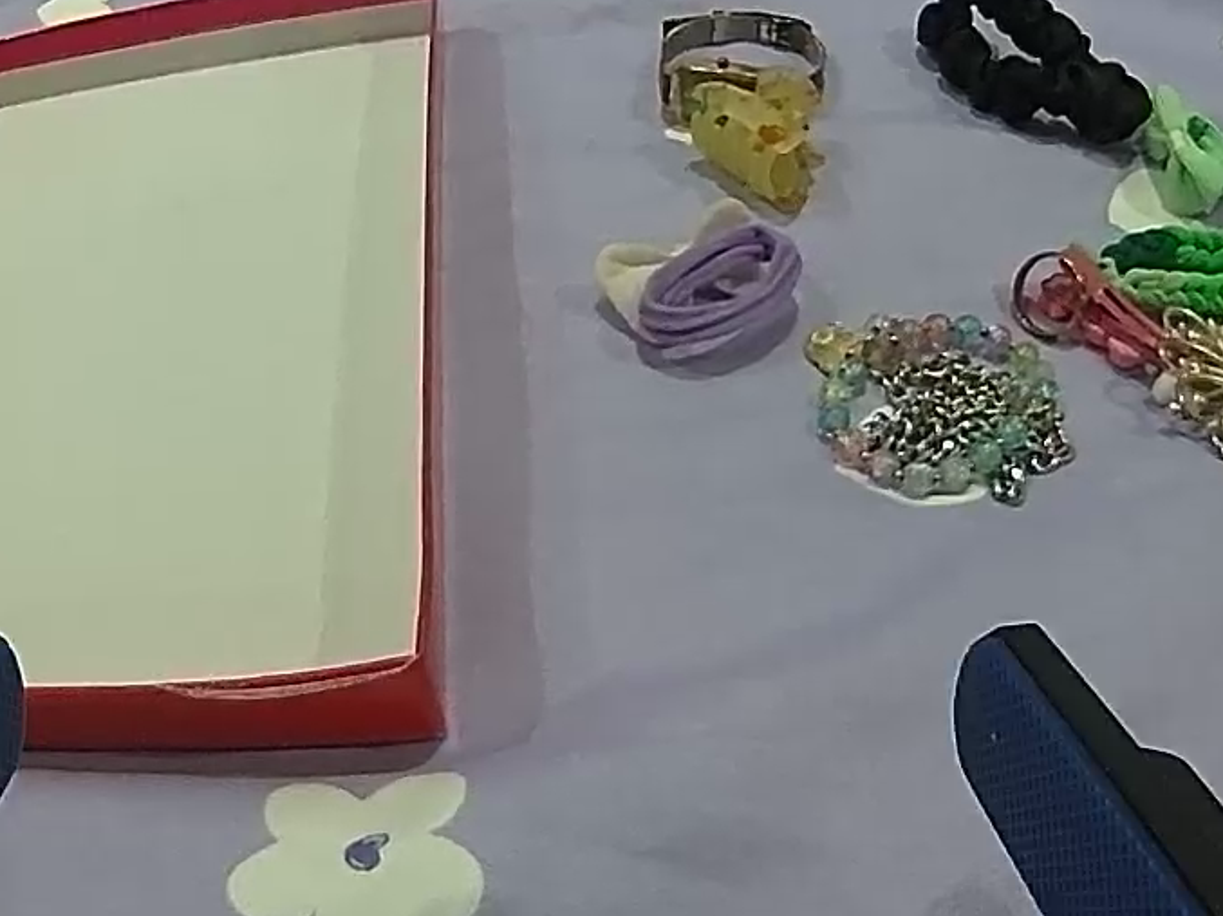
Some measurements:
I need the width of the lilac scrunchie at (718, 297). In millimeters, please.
I'd estimate 29 mm.
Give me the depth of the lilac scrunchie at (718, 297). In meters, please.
Approximately 0.285 m.
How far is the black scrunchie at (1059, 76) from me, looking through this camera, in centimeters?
It's roughly 32.6 cm from the lens.
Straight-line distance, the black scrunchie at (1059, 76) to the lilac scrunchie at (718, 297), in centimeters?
The distance is about 15.3 cm.
